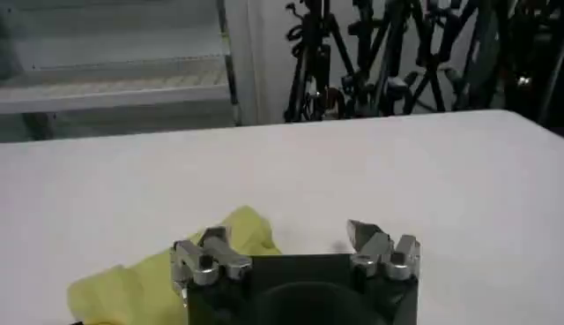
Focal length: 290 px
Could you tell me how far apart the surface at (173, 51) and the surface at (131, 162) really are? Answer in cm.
92.4

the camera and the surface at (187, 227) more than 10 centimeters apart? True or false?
True

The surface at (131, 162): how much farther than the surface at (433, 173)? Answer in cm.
6.2

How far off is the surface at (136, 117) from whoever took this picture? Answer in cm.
124.6

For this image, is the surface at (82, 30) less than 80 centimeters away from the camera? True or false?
False

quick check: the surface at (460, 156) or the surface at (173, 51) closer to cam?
surface at (460, 156)

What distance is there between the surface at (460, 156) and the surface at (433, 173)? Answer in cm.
5.6

